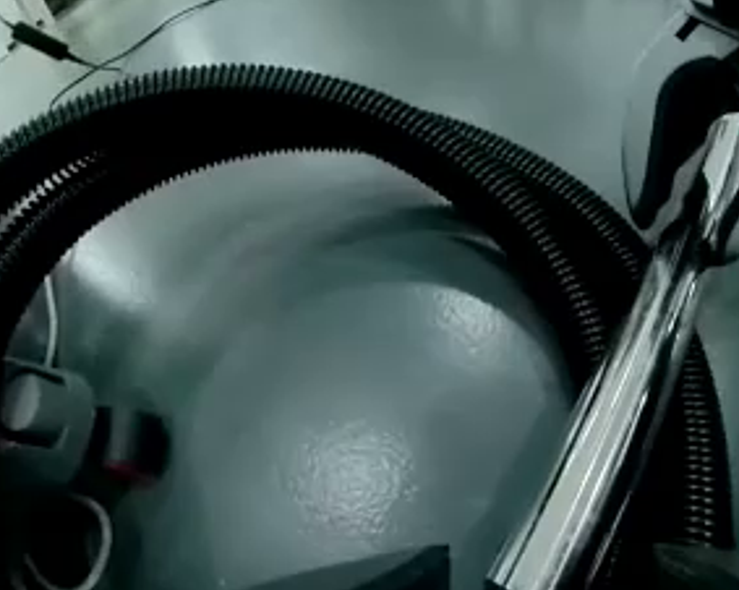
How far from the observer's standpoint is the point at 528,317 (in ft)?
0.771

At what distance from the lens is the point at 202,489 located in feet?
0.794

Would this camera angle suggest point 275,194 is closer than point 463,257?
No

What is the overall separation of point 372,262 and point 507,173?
0.374ft

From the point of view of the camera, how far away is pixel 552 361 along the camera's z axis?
21.5 centimetres

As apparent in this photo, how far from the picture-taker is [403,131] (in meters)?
0.247

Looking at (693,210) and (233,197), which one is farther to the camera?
(233,197)

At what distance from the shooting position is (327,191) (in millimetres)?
349

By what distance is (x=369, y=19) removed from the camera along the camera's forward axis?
550mm

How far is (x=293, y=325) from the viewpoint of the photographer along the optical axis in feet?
0.932

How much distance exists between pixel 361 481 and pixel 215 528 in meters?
0.098

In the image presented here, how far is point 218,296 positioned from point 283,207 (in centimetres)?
8.9

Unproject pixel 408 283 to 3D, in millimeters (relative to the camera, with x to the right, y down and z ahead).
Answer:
(26, -8, 275)

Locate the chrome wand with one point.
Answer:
(612, 392)

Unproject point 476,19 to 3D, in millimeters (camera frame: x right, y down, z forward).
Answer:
(112, -382, 491)

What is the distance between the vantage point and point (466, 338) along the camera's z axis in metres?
0.241

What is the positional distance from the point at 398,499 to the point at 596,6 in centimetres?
70.0

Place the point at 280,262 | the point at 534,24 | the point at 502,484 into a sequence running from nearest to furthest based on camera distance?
the point at 502,484 < the point at 280,262 < the point at 534,24
